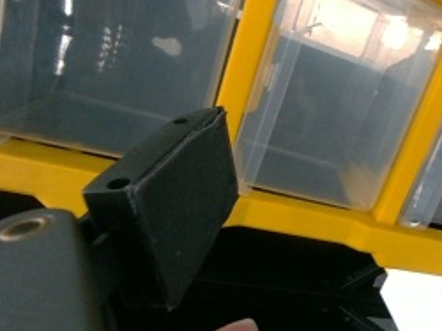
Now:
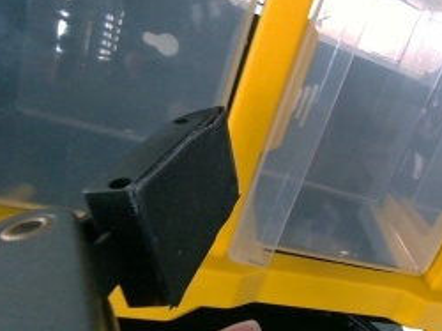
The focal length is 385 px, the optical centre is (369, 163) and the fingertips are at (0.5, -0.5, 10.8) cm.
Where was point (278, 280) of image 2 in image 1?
[258, 209]
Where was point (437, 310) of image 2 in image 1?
[380, 236]
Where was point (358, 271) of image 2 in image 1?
[318, 206]
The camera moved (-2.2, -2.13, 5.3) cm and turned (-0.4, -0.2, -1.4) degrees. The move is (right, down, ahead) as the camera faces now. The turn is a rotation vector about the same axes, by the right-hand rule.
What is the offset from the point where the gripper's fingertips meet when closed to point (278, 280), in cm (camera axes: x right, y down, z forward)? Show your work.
Same point in image 1: (258, 209)
Lens distortion: small
Corrected for the turn = (258, 209) rotated by (0.4, 0.2, 1.4) degrees = (258, 204)
Parallax in y = 204 − 280 = -76 px
Pixels from centre = 204 − 163 = 41 px
Depth = (focal length × move down − pixels from centre × move ahead) / parallax = (385 × (-2.13) − 41 × 5.3) / (-76) = (-820.05 − 217.3) / (-76) = -1037.35 / (-76) = 13.6 cm
Right of the camera = (x − centre x) × depth / focal length = (278 − 369) × 13.6 / 385 = -3.2 cm
Down from the camera = (y − centre y) × depth / focal length = (280 − 163) × 13.6 / 385 = 4.1 cm
Offset = (right, down, depth) − fingertips = (-3.2, 4.1, 13.6) − (0.5, -0.5, 10.8) = (-3.7, 4.6, 2.8) cm
Would closing now pinch that exact spot? no
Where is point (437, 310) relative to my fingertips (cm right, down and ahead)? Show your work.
Same point in image 1: (380, 236)
Lens distortion: small
Corrected for the turn = (380, 236) rotated by (0.4, 0.2, 1.4) degrees = (380, 233)
Parallax in y = 233 − 310 = -77 px
Pixels from centre = 233 − 163 = 70 px
Depth = (focal length × move down − pixels from centre × move ahead) / parallax = (385 × (-2.13) − 70 × 5.3) / (-77) = (-820.05 − 371) / (-77) = -1191.05 / (-77) = 15.5 cm
Right of the camera = (x − centre x) × depth / focal length = (437 − 369) × 15.5 / 385 = 2.7 cm
Down from the camera = (y − centre y) × depth / focal length = (310 − 163) × 15.5 / 385 = 5.9 cm
Offset = (right, down, depth) − fingertips = (2.7, 5.9, 15.5) − (0.5, -0.5, 10.8) = (2.2, 6.4, 4.7) cm
Would closing now pinch that exact spot? no
